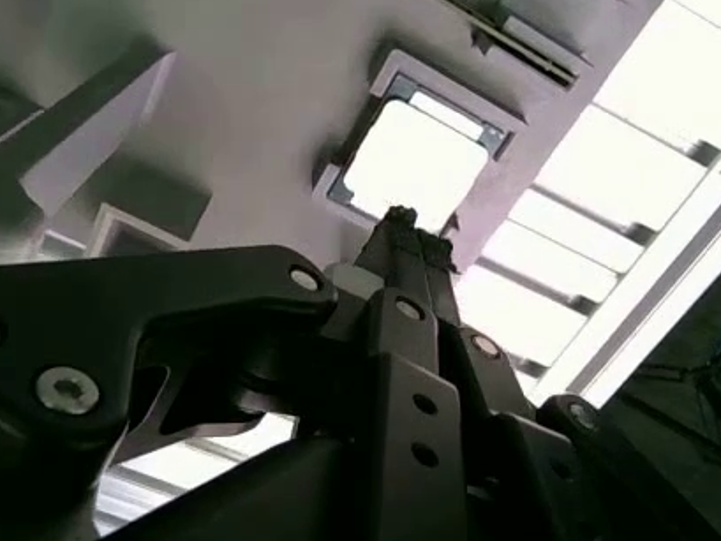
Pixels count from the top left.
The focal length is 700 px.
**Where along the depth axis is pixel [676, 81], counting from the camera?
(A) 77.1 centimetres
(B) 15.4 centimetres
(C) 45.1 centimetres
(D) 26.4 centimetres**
D

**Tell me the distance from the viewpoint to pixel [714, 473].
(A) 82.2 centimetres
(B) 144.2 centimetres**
B

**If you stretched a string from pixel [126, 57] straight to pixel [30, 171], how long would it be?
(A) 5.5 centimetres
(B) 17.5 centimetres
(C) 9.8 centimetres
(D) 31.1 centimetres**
C

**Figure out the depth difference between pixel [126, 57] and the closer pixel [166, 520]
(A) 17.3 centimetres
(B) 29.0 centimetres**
A

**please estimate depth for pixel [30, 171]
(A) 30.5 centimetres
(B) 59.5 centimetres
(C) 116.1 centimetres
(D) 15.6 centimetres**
D

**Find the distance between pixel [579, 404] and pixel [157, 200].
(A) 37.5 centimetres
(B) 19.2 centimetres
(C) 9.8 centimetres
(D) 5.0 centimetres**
B

